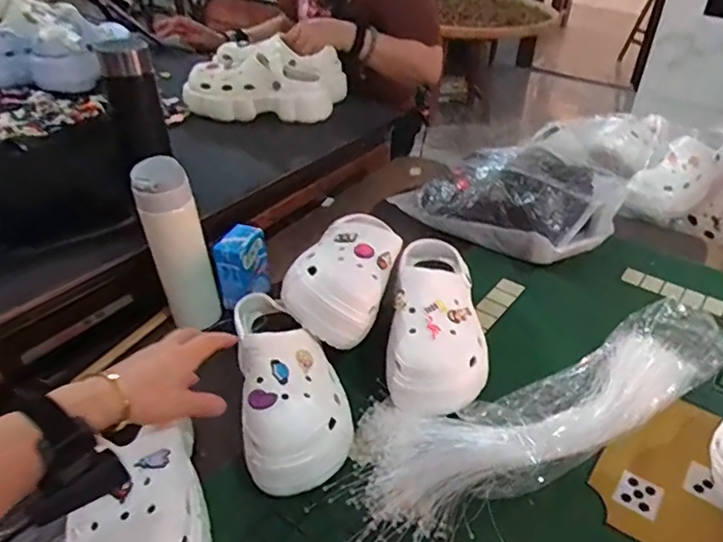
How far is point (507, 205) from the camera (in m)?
0.944
